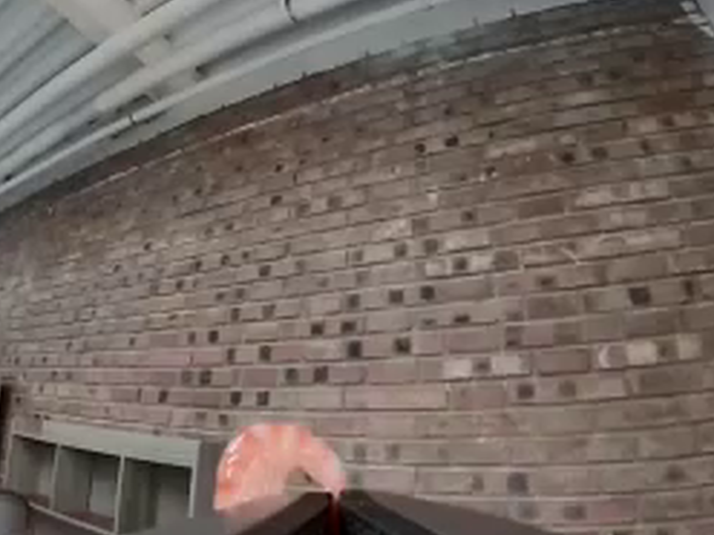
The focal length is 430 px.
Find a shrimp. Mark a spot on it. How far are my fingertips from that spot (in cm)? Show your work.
Where the fingertips would meet: at (304, 486), depth: about 10.7 cm
Shrimp: at (260, 458), depth: about 11.9 cm
Ahead = object depth - fingertip depth = 11.9 - 10.7 = 1.2 cm
Right of the fingertips: about -1.3 cm
Down from the fingertips: about -0.2 cm
Straight-line distance = sqrt(ahead^2 + right^2 + down^2) = sqrt(1.2^2 + (-1.3)^2 + (-0.2)^2) = 1.8 cm
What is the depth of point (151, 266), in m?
1.473
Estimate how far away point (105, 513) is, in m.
1.152
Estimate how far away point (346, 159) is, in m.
1.257
